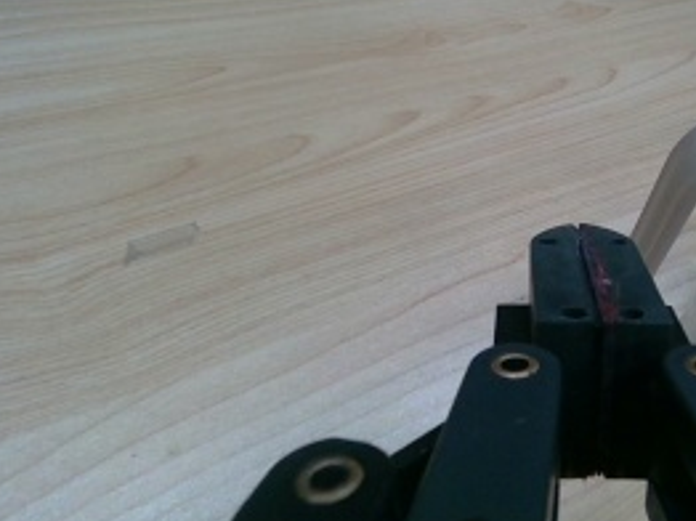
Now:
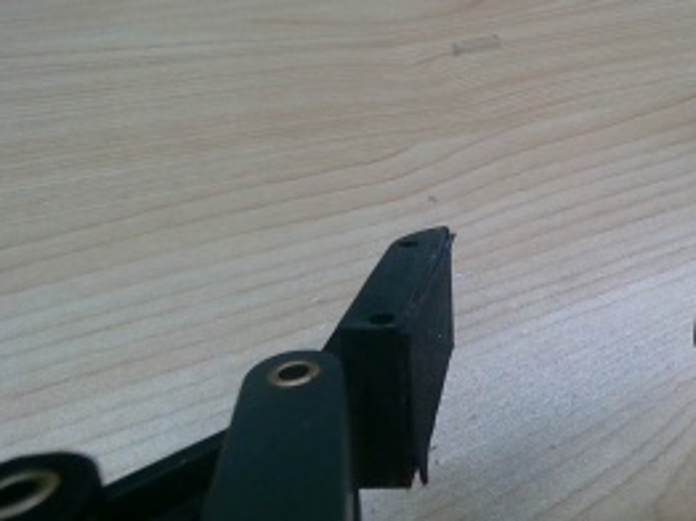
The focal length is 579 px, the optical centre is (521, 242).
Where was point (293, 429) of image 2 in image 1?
on the gripper
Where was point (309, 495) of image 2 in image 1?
on the gripper
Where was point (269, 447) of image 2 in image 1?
on the gripper
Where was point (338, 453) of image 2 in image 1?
on the gripper
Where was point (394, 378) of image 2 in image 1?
on the gripper
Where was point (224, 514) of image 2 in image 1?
on the gripper
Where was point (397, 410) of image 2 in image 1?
on the gripper
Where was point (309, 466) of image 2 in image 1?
on the gripper
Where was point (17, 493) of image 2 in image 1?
on the gripper
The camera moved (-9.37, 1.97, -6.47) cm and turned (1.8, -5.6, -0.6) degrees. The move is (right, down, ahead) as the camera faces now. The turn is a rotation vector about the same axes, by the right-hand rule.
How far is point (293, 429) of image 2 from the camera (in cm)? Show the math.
Match in image 1: it moves with the camera, so can't triangulate
Depth by eye ≈ 5.9 cm
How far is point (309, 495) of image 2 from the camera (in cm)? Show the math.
Match in image 1: it moves with the camera, so can't triangulate
Depth by eye ≈ 5.1 cm
